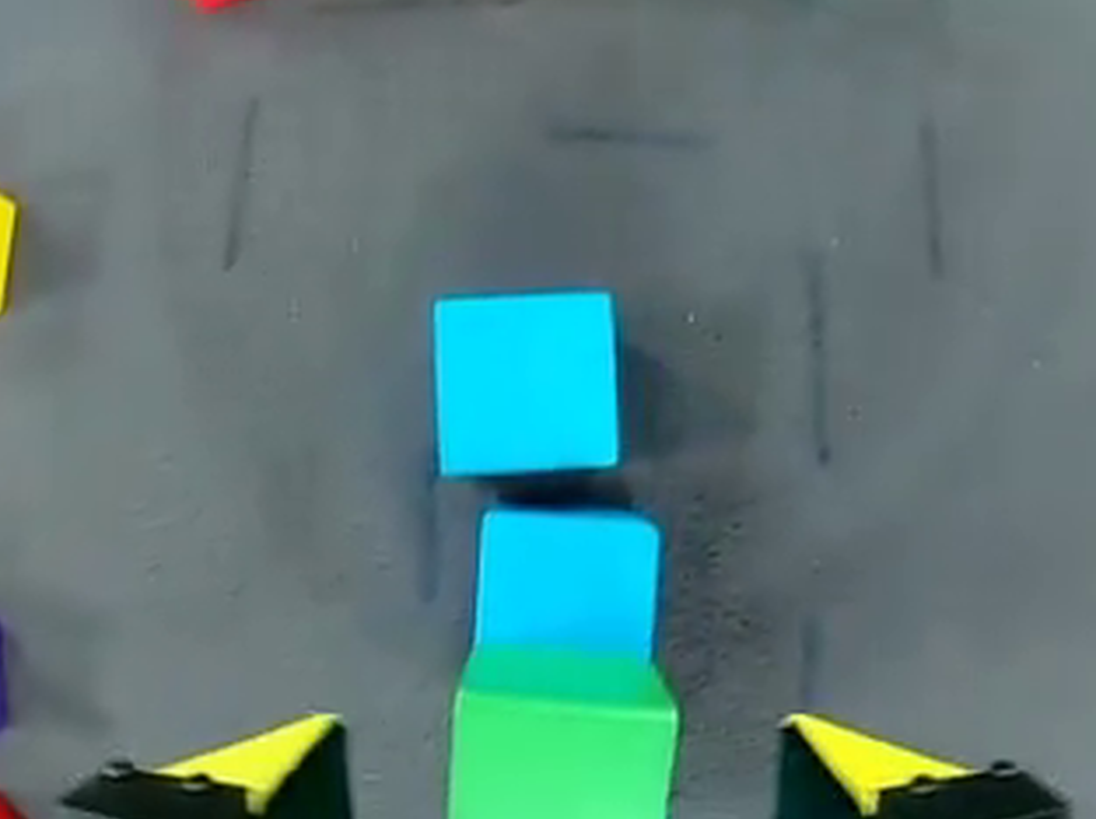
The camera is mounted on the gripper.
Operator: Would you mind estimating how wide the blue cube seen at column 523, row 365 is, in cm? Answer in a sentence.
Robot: A grasp on the blue cube seen at column 523, row 365 requires a jaw opening of about 2.9 cm.
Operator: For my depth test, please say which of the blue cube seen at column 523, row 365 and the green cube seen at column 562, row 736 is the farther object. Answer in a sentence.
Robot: Given the blue cube seen at column 523, row 365 and the green cube seen at column 562, row 736, the farther one from the lens is the blue cube.
